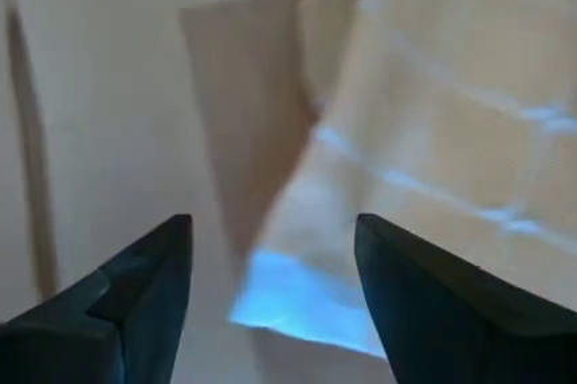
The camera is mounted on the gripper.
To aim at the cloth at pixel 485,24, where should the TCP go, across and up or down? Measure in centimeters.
7.1 centimeters to the right and 4.9 centimeters up
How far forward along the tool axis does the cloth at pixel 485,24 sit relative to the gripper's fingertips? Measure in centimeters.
~5.3 centimeters
